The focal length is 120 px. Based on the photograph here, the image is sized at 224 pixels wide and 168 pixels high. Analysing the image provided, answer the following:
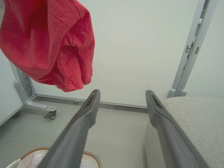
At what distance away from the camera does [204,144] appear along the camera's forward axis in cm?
24.9

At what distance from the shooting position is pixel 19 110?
2.550 feet

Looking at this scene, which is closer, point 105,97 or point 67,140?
point 67,140

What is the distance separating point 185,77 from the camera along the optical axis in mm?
656

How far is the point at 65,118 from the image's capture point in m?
0.781

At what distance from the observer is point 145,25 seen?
56.7 cm

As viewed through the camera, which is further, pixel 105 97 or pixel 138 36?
pixel 105 97

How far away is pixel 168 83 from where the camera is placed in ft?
2.265

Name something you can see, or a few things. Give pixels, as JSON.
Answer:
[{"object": "shorts", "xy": [46, 44]}]

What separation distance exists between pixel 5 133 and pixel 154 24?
1021mm

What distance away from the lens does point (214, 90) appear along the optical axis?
0.662 meters

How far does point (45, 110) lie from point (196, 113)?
2.613ft

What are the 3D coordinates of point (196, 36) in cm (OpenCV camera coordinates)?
(44.2, -24.8, 55.9)

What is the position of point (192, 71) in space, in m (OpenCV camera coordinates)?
(0.469, -0.072, 0.635)

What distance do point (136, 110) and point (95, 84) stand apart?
372 millimetres

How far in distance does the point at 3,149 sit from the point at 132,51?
842 mm

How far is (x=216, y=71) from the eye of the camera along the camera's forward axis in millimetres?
610
